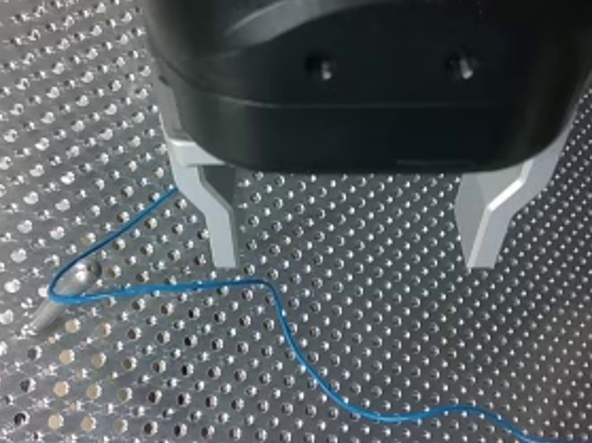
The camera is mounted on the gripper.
Out of pixel (531, 329) and pixel (272, 424), which is closer in? Reply in plain English. -> Pixel (272, 424), it seems.
Out of pixel (355, 191) and pixel (257, 414), which is closer in? Reply in plain English. -> Pixel (257, 414), it seems.
Out of pixel (291, 321) and pixel (49, 310), which is closer in? Reply in plain English. -> Pixel (49, 310), it seems.
Tell me the distance from the viewpoint to pixel (289, 240). Give it in cm. Reply in plain English. -> Close to 51.7cm.
